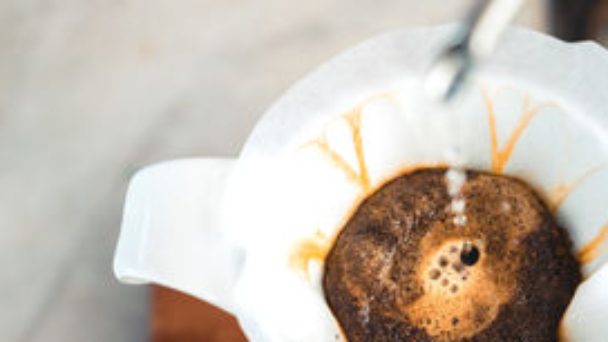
The distance between the lens and the pour-over dripper handle at (179, 231) is 399 mm.
The estimated width of the pour-over dripper handle at (179, 231) is 27 mm.
